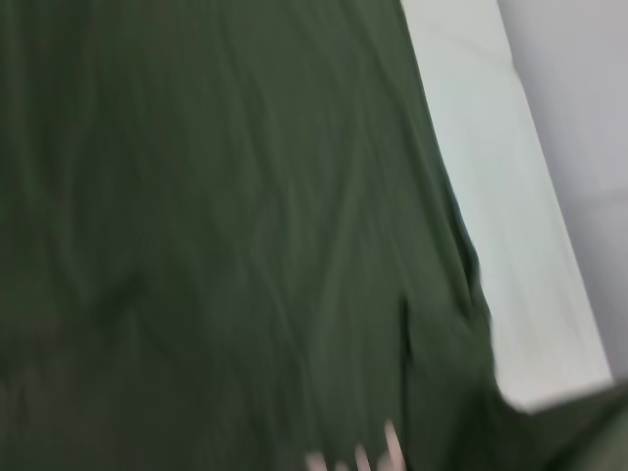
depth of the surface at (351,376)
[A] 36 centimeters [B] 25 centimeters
[A]
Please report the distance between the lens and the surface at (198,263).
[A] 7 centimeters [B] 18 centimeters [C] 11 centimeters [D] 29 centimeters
[D]
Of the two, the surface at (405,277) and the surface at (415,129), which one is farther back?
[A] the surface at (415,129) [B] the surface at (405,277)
[A]
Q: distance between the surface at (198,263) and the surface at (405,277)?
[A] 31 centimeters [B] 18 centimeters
[B]
